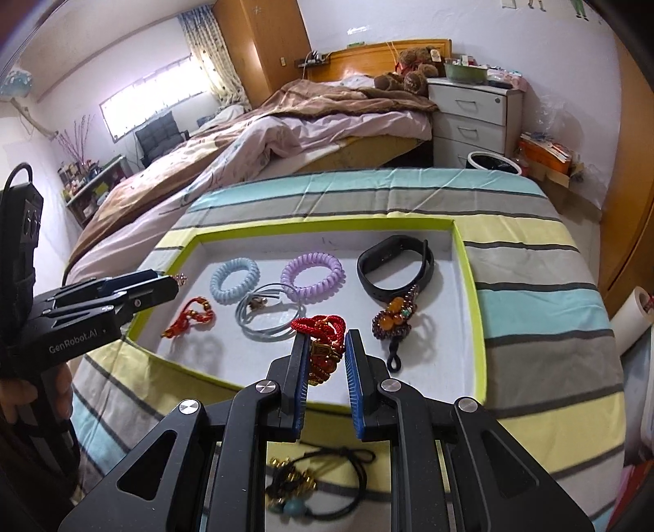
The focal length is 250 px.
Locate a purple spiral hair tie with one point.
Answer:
[312, 271]

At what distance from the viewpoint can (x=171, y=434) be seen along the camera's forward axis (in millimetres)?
50

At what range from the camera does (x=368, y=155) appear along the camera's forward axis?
3.047ft

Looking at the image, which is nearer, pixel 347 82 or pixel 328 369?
pixel 328 369

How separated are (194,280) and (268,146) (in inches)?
24.57

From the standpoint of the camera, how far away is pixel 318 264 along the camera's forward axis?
23.0 centimetres

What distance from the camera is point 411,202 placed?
0.884ft

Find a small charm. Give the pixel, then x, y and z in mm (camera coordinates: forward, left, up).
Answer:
[257, 303], at (210, 58, -24)

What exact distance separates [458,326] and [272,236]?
18.8 centimetres

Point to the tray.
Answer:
(469, 262)

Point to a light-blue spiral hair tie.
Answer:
(235, 275)

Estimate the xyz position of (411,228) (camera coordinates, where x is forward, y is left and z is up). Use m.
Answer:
(0.204, -0.074, 0.040)

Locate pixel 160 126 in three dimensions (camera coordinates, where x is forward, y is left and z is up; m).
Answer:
(1.823, 1.676, 1.507)

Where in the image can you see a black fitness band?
[394, 266]

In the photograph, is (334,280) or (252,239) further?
(252,239)

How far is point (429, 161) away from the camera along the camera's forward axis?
1.213m

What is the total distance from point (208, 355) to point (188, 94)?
3.058 meters

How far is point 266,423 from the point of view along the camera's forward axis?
0.063 m

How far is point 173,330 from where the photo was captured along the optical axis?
20.0 cm

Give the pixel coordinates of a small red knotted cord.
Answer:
(188, 317)

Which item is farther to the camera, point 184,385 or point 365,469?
point 184,385

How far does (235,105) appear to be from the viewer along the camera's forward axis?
2131 millimetres

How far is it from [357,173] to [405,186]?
0.260 feet
